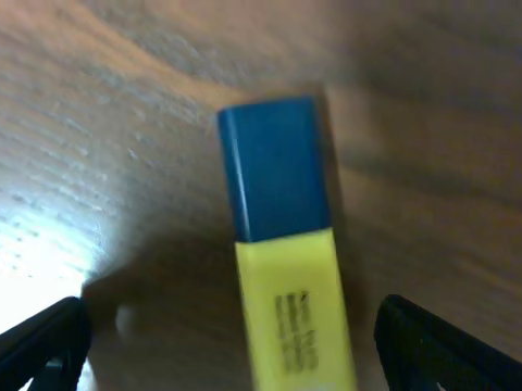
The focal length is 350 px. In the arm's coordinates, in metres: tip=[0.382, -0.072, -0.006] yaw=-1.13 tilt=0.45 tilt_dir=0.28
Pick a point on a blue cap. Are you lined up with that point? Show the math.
Blue cap: at (277, 172)
Going straight down, the gripper lands at: (226, 315)
Error right in the image ≈ 0.012 m
Error up in the image ≈ 0.040 m
Image right, in the arm's axes = (cos(yaw), sin(yaw)) = (cos(-1.13), sin(-1.13)) = (0.427, -0.904)
Image up, in the arm's axes = (-sin(yaw), cos(yaw)) = (0.904, 0.427)
Move = error right · image right + error up · image up = 0.012 · (0.427, -0.904) + 0.040 · (0.904, 0.427) = (0.041, 0.006) m
Goal = tip + move = (0.382, -0.072) + (0.041, 0.006) = (0.423, -0.066) m
Distance to move = √(0.041² + 0.006²) = 0.041 m
Lined up (within 0.02 m)? 0.041 ≥ 0.02, so no
